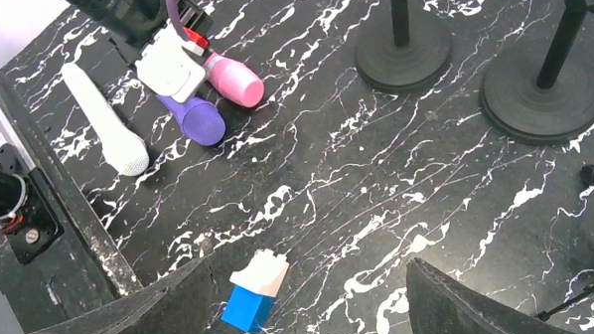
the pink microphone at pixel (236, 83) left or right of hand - left
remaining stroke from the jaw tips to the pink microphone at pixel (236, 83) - 0.329 m
